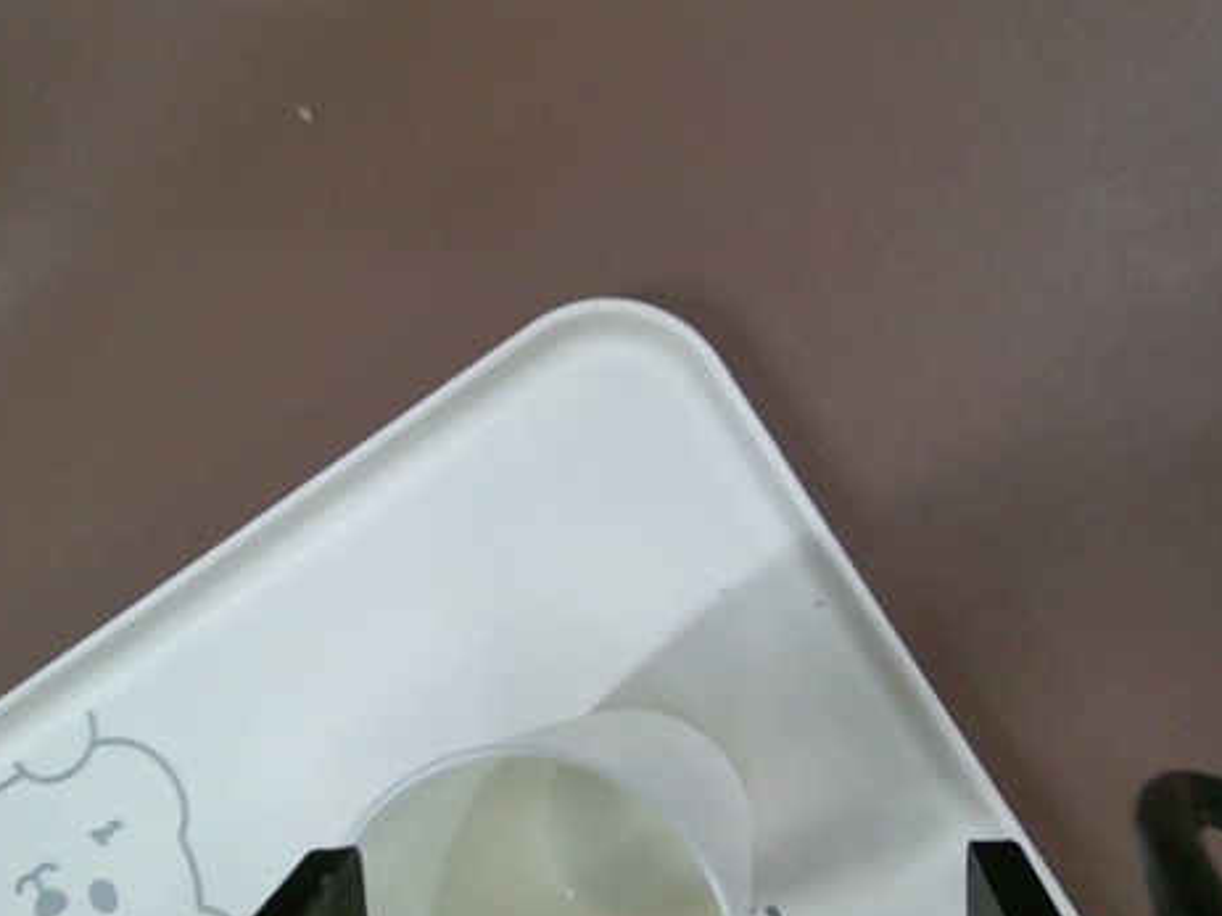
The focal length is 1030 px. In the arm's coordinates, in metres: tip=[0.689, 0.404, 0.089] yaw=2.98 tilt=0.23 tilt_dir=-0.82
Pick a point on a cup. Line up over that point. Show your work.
Cup: pixel (558, 872)
Going straight down, the gripper lands at: (748, 741)
Offset right in the picture ~ -0.045 m
Offset up in the picture ~ -0.031 m
Picture right, in the arm's axes = (cos(yaw), sin(yaw)) = (cos(2.98), sin(2.98)) = (-0.987, 0.161)
Picture up, in the arm's axes = (-sin(yaw), cos(yaw)) = (-0.161, -0.987)
Move = offset right * picture right + offset up * picture up = -0.045 * (-0.987, 0.161) + (-0.031) * (-0.161, -0.987) = (0.049, 0.023) m
New position = tip + move = (0.689, 0.404) + (0.049, 0.023) = (0.738, 0.427) m
Length of the move = sqrt(0.049**2 + 0.023**2) = 0.054 m
Lined up already (within 0.02 m)? 0.054 >= 0.02, so no
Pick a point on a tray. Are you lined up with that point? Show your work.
Tray: pixel (576, 534)
Going straight down, the gripper lands at: (748, 741)
Offset right in the picture ~ -0.042 m
Offset up in the picture ~ 0.050 m
Picture right, in the arm's axes = (cos(yaw), sin(yaw)) = (cos(2.98), sin(2.98)) = (-0.987, 0.161)
Picture up, in the arm's axes = (-sin(yaw), cos(yaw)) = (-0.161, -0.987)
Move = offset right * picture right + offset up * picture up = -0.042 * (-0.987, 0.161) + 0.050 * (-0.161, -0.987) = (0.033, -0.056) m
New position = tip + move = (0.689, 0.404) + (0.033, -0.056) = (0.722, 0.348) m
Length of the move = sqrt(0.033**2 + (-0.056)**2) = 0.065 m
Lined up (within 0.02 m)? 0.065 >= 0.02, so no
